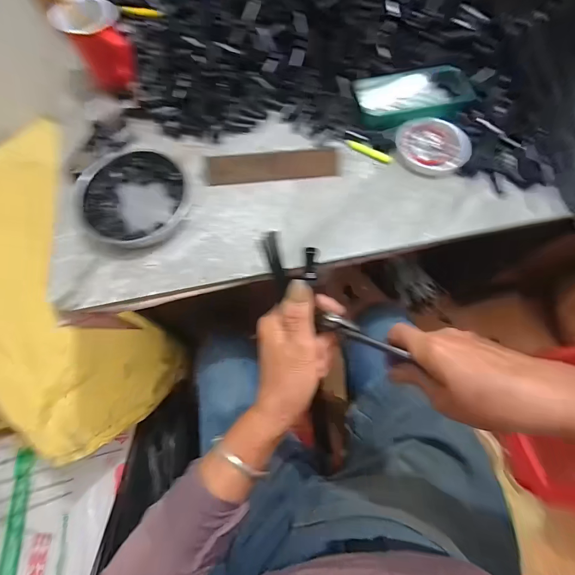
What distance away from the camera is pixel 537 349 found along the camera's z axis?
1139 mm

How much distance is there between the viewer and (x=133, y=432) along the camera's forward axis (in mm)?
1058

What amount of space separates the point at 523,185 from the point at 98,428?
969mm

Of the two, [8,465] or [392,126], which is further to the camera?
[8,465]

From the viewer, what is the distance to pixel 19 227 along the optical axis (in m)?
0.710

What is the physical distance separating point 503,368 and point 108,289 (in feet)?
1.359

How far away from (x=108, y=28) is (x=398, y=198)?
464 millimetres

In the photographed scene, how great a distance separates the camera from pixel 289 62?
0.507m

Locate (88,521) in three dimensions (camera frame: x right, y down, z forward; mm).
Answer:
(-613, 722, 997)

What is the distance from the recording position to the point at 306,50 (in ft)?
1.669

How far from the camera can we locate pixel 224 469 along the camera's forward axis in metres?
0.274

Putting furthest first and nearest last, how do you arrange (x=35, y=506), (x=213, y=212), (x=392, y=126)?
1. (x=35, y=506)
2. (x=392, y=126)
3. (x=213, y=212)

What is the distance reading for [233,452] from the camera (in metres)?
0.280

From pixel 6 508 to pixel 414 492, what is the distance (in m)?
1.302

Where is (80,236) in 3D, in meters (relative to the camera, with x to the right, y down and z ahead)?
(-0.264, -0.066, 0.414)

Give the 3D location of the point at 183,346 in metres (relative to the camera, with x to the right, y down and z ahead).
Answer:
(-0.302, 0.172, 0.944)

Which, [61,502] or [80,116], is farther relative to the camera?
[61,502]

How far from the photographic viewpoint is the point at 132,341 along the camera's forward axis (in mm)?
823

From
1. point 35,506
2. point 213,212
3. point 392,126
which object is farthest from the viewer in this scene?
point 35,506

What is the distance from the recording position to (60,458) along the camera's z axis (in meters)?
0.758

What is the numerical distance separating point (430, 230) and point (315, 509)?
0.372 metres

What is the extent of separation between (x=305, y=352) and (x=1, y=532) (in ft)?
4.519
